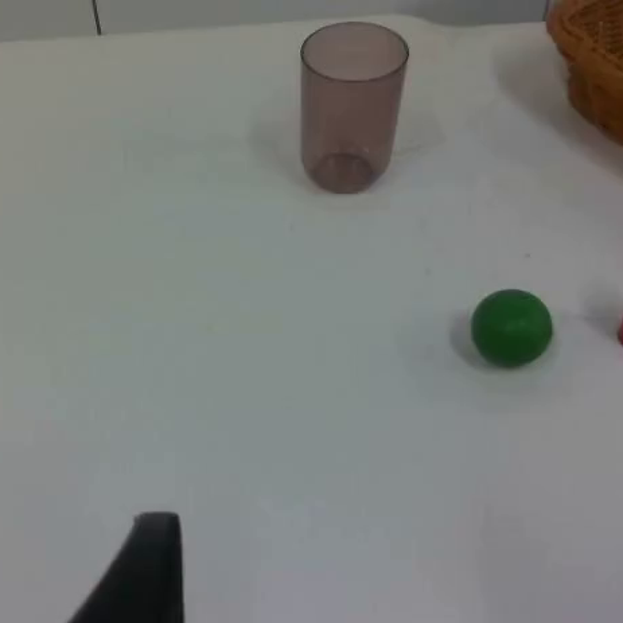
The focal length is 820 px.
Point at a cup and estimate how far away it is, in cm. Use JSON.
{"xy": [353, 104], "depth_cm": 52.8}
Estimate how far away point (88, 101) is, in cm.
68.5
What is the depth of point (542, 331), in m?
0.46
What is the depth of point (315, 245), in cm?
56.2
